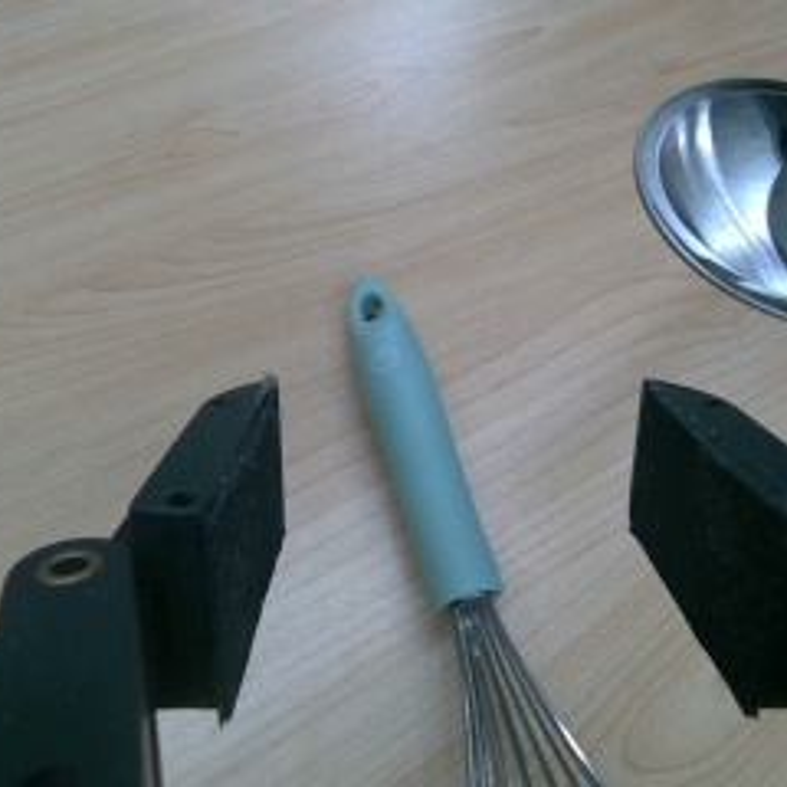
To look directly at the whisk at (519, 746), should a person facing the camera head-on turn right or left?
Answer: left
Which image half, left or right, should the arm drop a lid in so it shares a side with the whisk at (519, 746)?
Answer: right
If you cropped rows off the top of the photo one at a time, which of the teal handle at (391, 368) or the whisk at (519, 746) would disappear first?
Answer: the teal handle
